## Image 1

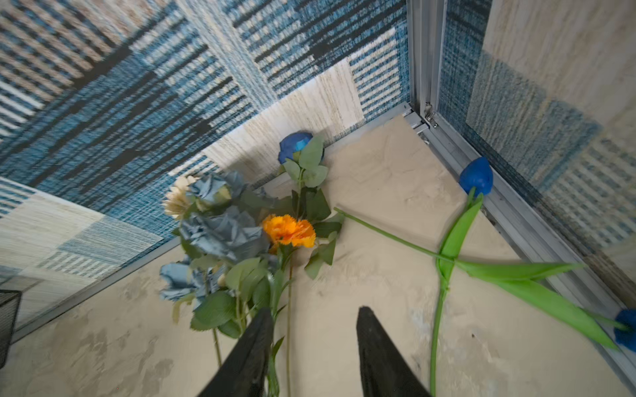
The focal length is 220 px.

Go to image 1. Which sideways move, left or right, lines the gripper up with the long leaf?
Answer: right
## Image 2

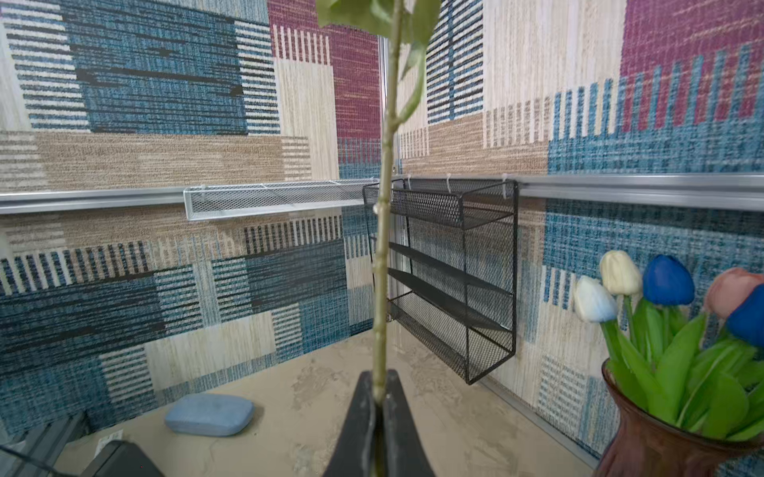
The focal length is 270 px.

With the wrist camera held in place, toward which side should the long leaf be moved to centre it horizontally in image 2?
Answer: left
